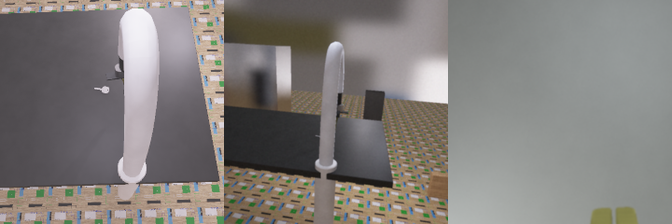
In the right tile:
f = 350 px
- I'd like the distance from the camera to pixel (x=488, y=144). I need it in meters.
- around 0.180m
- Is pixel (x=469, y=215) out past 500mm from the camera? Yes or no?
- no
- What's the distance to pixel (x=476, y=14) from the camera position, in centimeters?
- around 16.3cm
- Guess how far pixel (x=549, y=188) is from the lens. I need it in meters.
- around 0.184m
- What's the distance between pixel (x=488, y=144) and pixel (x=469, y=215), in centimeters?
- around 4.2cm
